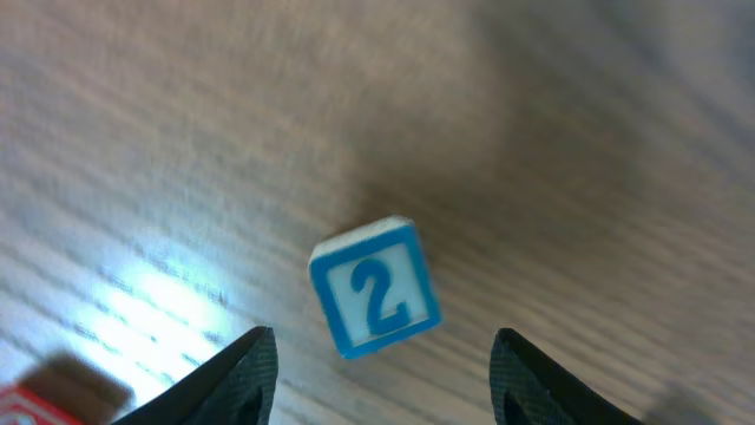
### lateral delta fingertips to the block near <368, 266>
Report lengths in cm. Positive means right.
-0.2

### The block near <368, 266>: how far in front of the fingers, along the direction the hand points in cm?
1.2

